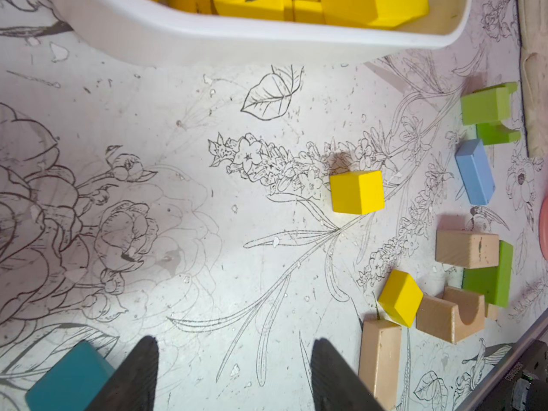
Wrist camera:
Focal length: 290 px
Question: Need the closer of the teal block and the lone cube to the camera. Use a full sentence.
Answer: Measured from the camera, the closer of the teal block and the lone cube is the teal block.

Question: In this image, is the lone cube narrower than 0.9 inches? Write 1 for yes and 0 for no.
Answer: 0

